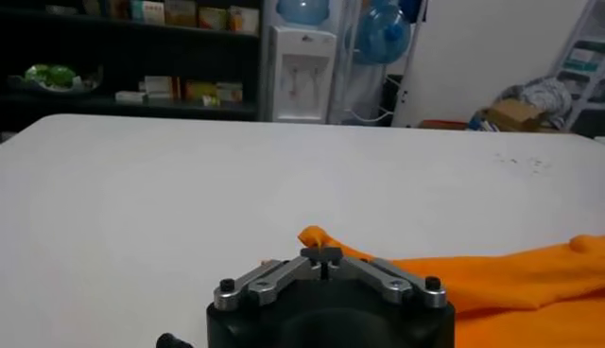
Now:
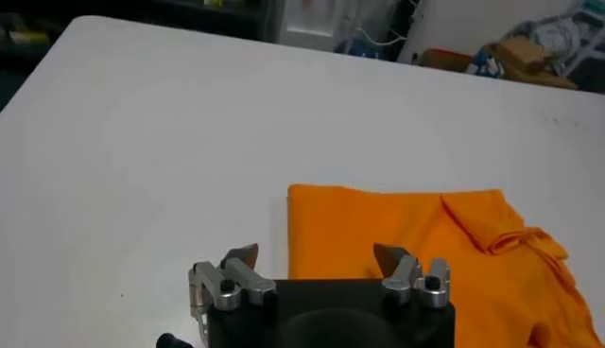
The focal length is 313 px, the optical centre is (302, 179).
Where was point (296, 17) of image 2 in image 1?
[285, 107]
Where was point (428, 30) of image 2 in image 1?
[418, 104]
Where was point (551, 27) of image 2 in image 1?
[538, 88]
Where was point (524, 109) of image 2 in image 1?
[478, 152]
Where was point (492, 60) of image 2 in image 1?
[485, 122]
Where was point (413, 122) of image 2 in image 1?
[344, 173]
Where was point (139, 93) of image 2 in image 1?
[70, 168]
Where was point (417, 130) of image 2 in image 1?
[346, 180]
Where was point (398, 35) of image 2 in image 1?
[386, 111]
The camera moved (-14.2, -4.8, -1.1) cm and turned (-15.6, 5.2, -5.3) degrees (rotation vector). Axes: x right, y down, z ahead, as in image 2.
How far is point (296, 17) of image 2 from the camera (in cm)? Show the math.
In image 1: (285, 107)
Lens distortion: small
With the camera's turn undone = (285, 107) rotated by (15.6, -5.2, 5.3) degrees = (265, 5)
Disparity in x = 265 - 296 = -31 px
Pixels from centre = 265 - 302 = -37 px
Depth = (focal length * move right - pixels from centre * move ahead) / disparity = (313 * (-14.2) - (-37) * (-1.1)) / (-31) = (-4444.6 - 40.7) / (-31) = -4485.3 / (-31) = 144.7 cm
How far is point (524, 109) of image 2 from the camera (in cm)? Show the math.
In image 1: (478, 152)
Lens distortion: small
With the camera's turn undone = (478, 152) rotated by (15.6, -5.2, 5.3) degrees = (456, 81)
Disparity in x = 456 - 524 = -68 px
Pixels from centre = 456 - 302 = 154 px
Depth = (focal length * move right - pixels from centre * move ahead) / disparity = (313 * (-14.2) - 154 * (-1.1)) / (-68) = (-4444.6 - (-169.4)) / (-68) = -4275.2 / (-68) = 62.9 cm
